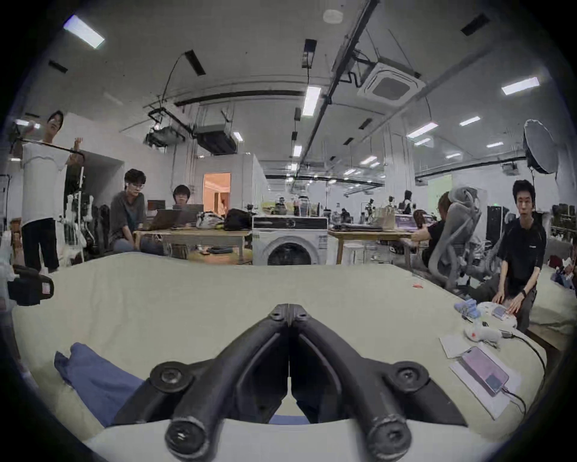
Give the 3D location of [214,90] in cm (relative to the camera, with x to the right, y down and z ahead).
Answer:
(-209.1, -394.3, 344.3)

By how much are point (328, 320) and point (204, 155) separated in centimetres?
694.7

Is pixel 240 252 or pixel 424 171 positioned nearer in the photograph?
pixel 240 252

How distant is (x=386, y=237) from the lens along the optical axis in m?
1.311

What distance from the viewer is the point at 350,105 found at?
16.363 ft

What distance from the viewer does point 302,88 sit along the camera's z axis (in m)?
3.271

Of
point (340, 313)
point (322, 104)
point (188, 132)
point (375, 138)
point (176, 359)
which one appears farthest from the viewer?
point (375, 138)

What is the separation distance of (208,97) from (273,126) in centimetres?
441.8

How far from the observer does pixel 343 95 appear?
438.6 centimetres

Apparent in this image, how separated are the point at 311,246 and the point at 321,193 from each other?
7373mm

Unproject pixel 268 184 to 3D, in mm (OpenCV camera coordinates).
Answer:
(-971, -2262, 8116)

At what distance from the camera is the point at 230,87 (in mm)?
3337

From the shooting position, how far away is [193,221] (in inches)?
56.91

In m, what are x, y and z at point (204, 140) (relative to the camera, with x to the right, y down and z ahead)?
(-2.647, -2.854, 4.471)

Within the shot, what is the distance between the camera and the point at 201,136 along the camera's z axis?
4.299 metres

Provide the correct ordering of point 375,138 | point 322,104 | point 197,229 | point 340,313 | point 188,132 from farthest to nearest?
point 375,138
point 188,132
point 322,104
point 197,229
point 340,313

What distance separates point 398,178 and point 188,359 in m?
6.976

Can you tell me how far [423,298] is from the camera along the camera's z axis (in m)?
0.488

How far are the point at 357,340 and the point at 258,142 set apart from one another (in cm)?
895.1

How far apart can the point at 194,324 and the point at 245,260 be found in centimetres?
105.8

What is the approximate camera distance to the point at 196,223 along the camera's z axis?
4.295 feet

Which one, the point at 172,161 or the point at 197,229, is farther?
the point at 172,161
